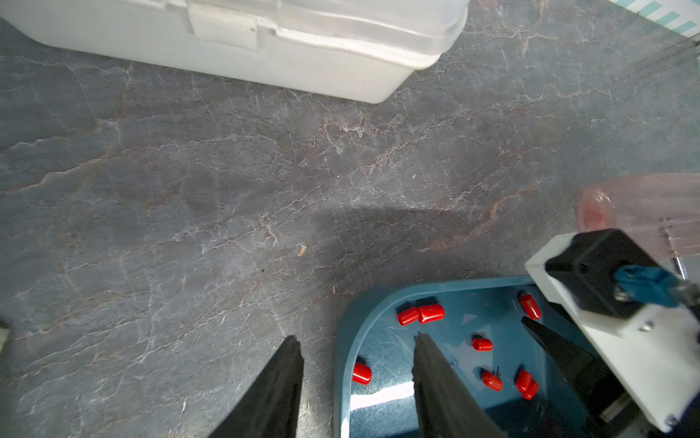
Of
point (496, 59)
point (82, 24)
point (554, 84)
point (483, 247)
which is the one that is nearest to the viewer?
point (82, 24)

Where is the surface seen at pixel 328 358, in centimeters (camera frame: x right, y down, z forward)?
(-1.8, 10.6, 19.1)

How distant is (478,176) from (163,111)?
0.914 ft

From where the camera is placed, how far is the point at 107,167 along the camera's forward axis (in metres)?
0.157

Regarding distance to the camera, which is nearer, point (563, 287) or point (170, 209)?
point (563, 287)

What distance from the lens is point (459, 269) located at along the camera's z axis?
0.237m

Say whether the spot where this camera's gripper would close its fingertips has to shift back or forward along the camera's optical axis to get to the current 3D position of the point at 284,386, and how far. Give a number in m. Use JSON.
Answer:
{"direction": "back", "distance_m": 0.021}

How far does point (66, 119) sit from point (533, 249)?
40.8 cm

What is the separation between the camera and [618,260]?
0.120 metres

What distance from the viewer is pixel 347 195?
0.208m

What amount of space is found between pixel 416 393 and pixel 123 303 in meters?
0.180

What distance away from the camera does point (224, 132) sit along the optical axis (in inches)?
7.14

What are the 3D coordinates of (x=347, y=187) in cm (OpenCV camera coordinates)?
(-0.4, -2.1, 20.8)

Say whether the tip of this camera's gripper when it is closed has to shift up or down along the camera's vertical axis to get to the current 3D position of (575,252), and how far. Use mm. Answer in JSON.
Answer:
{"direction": "up", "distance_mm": 31}

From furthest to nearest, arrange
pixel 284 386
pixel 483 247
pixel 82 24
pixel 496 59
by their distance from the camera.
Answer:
pixel 496 59 → pixel 483 247 → pixel 82 24 → pixel 284 386

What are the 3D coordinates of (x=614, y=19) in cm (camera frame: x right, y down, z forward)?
(39.5, -27.3, 36.7)

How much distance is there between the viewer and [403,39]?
14.1 cm

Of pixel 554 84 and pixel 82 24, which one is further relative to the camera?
pixel 554 84

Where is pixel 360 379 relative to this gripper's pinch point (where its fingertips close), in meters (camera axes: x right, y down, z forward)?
(0.006, 0.069, 0.092)

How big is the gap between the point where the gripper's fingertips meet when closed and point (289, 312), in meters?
0.103

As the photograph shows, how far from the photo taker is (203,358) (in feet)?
0.541

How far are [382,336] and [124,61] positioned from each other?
0.265 metres

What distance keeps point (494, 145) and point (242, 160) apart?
253 mm

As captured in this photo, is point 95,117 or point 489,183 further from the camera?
point 489,183

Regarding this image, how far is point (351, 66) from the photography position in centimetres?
16.6

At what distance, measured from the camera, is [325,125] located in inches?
8.14

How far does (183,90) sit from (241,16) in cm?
8.6
